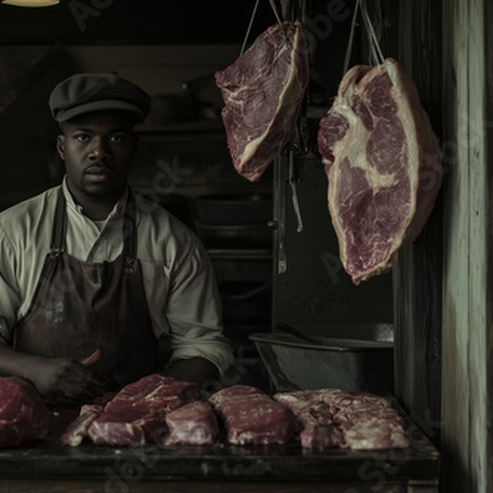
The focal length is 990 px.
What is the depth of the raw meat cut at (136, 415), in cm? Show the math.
Endpoints: (88, 436), (198, 387)
Real span: about 31.0 cm
Span in pixels = sqrt((198 - 88)^2 + (436 - 387)^2) = 120 px
Distance from the camera = focal length * real span / span in pixels = 990 * 31.0 / 120 = 255.8 cm
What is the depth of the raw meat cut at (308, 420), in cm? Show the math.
Endpoints: (274, 395), (343, 445)
Real span: about 21.7 cm
Span in pixels = sqrt((343 - 274)^2 + (445 - 395)^2) = 85 px
Distance from the camera = focal length * real span / span in pixels = 990 * 21.7 / 85 = 252.7 cm
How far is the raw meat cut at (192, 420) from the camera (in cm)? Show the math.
Endpoints: (165, 423), (218, 423)
Real span: about 12.9 cm
Span in pixels = 218 - 165 = 53 px
Distance from the camera = focal length * real span / span in pixels = 990 * 12.9 / 53 = 241.0 cm
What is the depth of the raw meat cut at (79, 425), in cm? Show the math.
Endpoints: (94, 404), (68, 446)
Real span: about 12.2 cm
Span in pixels = sqrt((94 - 68)^2 + (446 - 404)^2) = 49 px
Distance from the camera = focal length * real span / span in pixels = 990 * 12.2 / 49 = 246.5 cm
